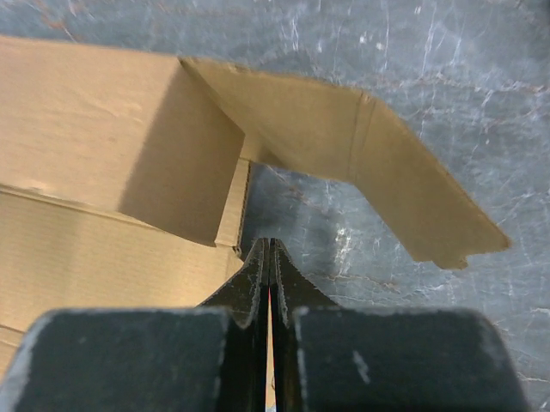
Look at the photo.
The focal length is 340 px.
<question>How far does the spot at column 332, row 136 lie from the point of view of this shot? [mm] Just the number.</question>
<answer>118</answer>
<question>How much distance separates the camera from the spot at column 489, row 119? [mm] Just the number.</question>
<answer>191</answer>
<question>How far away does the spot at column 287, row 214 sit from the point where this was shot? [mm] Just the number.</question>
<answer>205</answer>
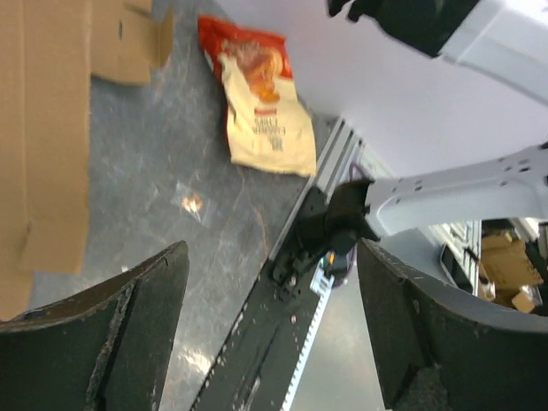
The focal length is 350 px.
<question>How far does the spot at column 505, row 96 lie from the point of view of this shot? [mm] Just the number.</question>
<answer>569</answer>
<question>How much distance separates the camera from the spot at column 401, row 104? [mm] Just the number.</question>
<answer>664</answer>
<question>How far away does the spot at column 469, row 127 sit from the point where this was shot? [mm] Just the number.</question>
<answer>636</answer>
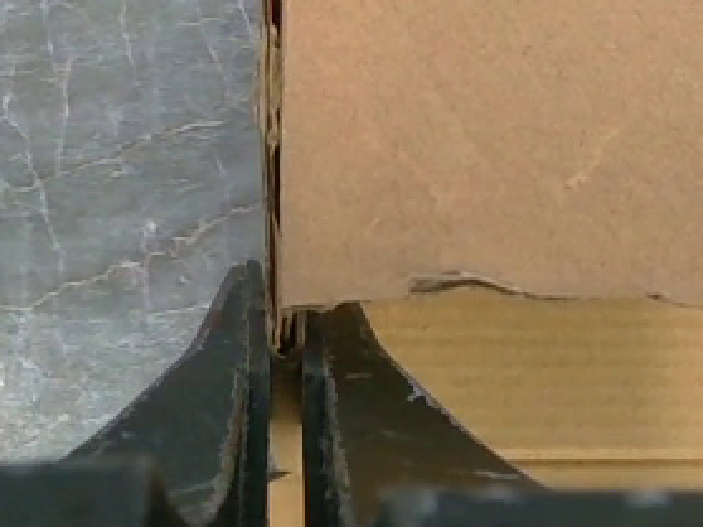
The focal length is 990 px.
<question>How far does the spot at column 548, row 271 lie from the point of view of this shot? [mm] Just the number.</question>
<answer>106</answer>
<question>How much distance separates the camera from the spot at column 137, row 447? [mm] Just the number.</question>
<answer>84</answer>
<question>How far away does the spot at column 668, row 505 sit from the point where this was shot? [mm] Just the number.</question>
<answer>35</answer>
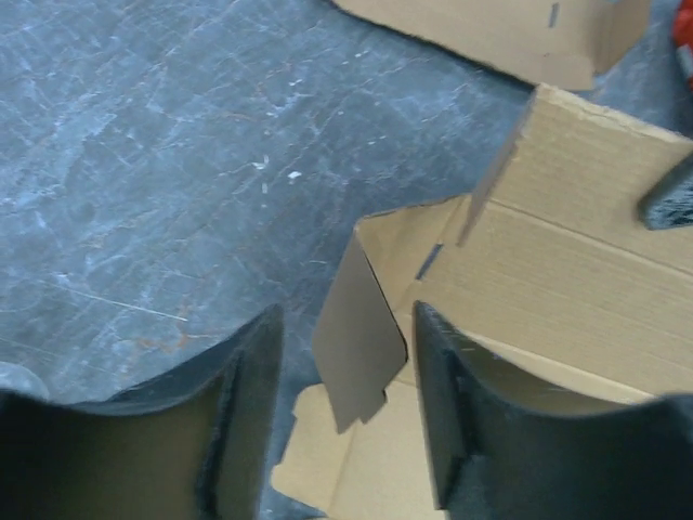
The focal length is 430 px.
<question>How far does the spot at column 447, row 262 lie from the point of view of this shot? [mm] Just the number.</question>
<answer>193</answer>
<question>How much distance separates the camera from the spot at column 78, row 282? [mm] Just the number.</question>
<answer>261</answer>
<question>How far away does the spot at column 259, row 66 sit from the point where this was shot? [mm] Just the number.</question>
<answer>319</answer>
